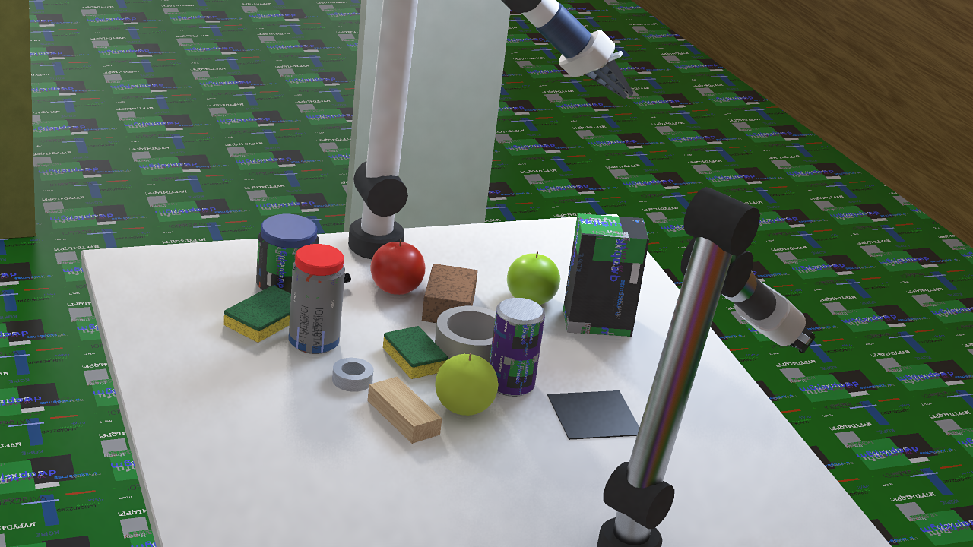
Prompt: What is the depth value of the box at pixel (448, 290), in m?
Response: I'd estimate 2.42 meters.

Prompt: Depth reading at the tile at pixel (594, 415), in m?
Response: 2.26 meters or so.

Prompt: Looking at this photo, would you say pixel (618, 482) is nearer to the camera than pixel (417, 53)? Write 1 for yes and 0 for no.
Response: 1

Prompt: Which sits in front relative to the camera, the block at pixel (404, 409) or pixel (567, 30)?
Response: The block at pixel (404, 409), it seems.

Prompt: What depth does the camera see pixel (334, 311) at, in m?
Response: 2.29 meters, roughly.

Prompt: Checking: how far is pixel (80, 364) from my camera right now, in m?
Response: About 3.84 meters.

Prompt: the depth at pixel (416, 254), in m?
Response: Looks like 2.46 meters.

